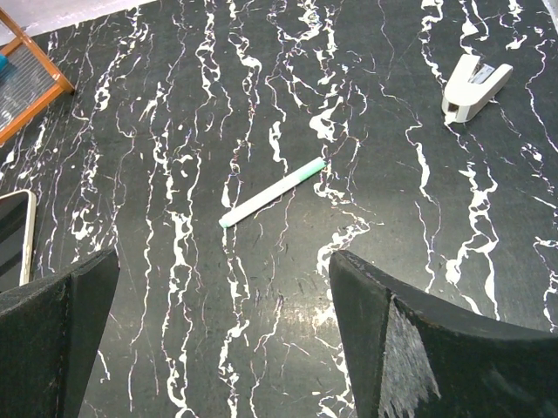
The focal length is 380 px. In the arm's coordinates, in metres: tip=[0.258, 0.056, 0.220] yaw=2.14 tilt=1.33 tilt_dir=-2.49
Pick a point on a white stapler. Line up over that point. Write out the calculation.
White stapler: pixel (472, 85)
Where the gripper would land: (305, 329)
Error right in the picture ≈ 0.178 m
Error up in the picture ≈ 0.204 m
Picture right, in the arm's axes = (cos(yaw), sin(yaw)) = (cos(2.14), sin(2.14)) = (-0.539, 0.842)
Picture up, in the arm's axes = (-sin(yaw), cos(yaw)) = (-0.842, -0.539)
Move = error right × picture right + error up × picture up = 0.178 × (-0.539, 0.842) + 0.204 × (-0.842, -0.539) = (-0.268, 0.040) m
New position = tip + move = (0.258, 0.056) + (-0.268, 0.040) = (-0.010, 0.096) m
Length of the move = √((-0.268)² + 0.040²) = 0.271 m
Lined up before the move (within 0.02 m)? 0.271 ≥ 0.02, so no
